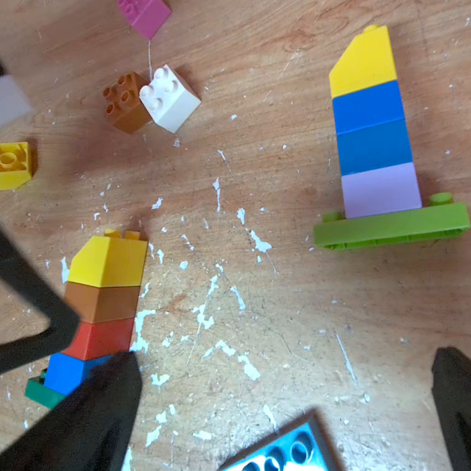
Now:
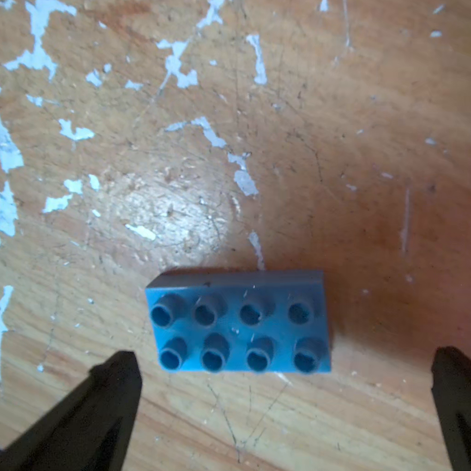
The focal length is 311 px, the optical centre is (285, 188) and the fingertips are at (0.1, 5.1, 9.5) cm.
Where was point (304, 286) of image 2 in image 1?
[298, 433]
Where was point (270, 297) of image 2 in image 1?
[281, 450]
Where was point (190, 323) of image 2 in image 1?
out of view
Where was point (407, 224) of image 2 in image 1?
[347, 358]
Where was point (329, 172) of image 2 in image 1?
[292, 344]
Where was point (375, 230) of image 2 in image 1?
[331, 371]
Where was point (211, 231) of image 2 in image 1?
[242, 416]
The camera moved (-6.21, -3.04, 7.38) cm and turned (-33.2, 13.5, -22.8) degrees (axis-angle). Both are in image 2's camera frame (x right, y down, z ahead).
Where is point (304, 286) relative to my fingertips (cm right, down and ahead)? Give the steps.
Match in image 1: (298, 433)
Lens distortion: small
With the camera's turn undone = (298, 433) rotated by (33.2, -13.5, 22.8) degrees = (181, 199)
Disparity in x = 181 − 304 = -123 px
Pixels from centre = 181 − 285 = -104 px
Depth = (focal length × move right − pixels from centre × move ahead) ÷ disparity = (311 × (-6.21) − (-104) × 7.38) ÷ (-123) = (-1931.31 − (-767.52)) ÷ (-123) = -1163.79 ÷ (-123) = 9.5 cm
Right of the camera ≈ 0.6 cm
Down from the camera ≈ 2.8 cm
From the fingertips = (right, down, depth) − fingertips = (0.6, 2.8, 9.5) − (0.1, 5.1, 9.5) = (0.5, -2.3, 0.0) cm
If I closed now, would that point be between the fingertips? no
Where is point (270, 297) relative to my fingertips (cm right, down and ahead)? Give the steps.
Match in image 1: (281, 450)
Lens distortion: small
With the camera's turn undone = (281, 450) rotated by (33.2, -13.5, 22.8) degrees = (163, 205)
Disparity in x = 163 − 270 = -107 px
Pixels from centre = 163 − 285 = -122 px
Depth = (focal length × move right − pixels from centre × move ahead) ÷ disparity = (311 × (-6.21) − (-122) × 7.38) ÷ (-107) = (-1931.31 − (-900.36)) ÷ (-107) = -1030.95 ÷ (-107) = 9.6 cm
Right of the camera ≈ -0.5 cm
Down from the camera ≈ 3.1 cm
From the fingertips = (right, down, depth) − fingertips = (-0.5, 3.1, 9.6) − (0.1, 5.1, 9.5) = (-0.6, -2.0, 0.1) cm
If I closed now, would that point be between the fingertips? maybe
